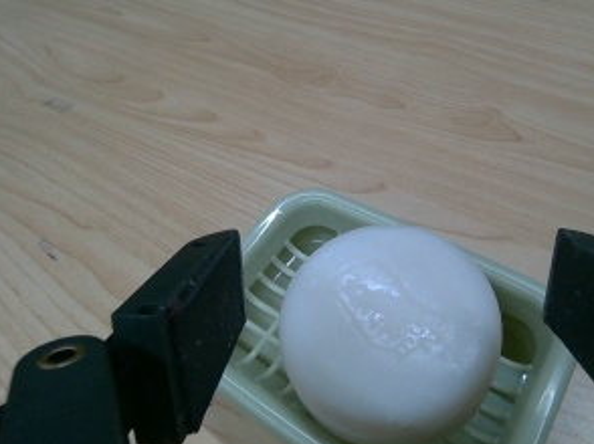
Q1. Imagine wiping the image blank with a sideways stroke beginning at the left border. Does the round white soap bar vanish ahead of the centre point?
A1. no

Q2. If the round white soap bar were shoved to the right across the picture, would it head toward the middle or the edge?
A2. the edge

